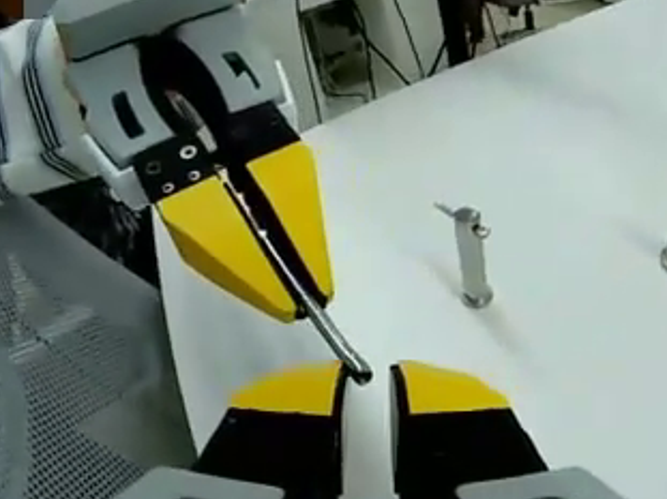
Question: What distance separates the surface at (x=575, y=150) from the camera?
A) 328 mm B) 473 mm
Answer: A) 328 mm

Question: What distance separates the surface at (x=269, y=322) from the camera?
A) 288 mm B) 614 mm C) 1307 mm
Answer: A) 288 mm

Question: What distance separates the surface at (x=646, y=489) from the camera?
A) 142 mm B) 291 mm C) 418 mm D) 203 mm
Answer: A) 142 mm

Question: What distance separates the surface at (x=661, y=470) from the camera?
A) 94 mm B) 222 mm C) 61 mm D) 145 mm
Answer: D) 145 mm

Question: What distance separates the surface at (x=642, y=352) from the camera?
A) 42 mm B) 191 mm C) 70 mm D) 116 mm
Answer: B) 191 mm

